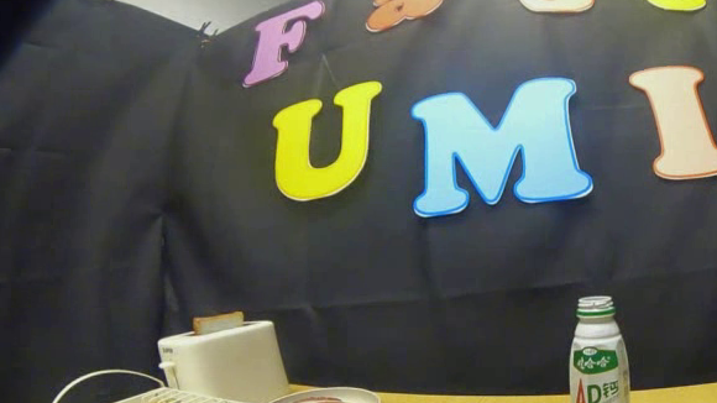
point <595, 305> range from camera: 31.0 cm.
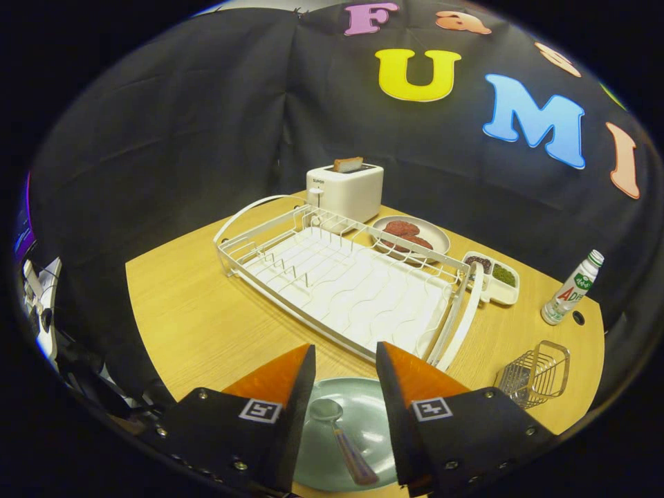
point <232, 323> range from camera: 31.6 cm.
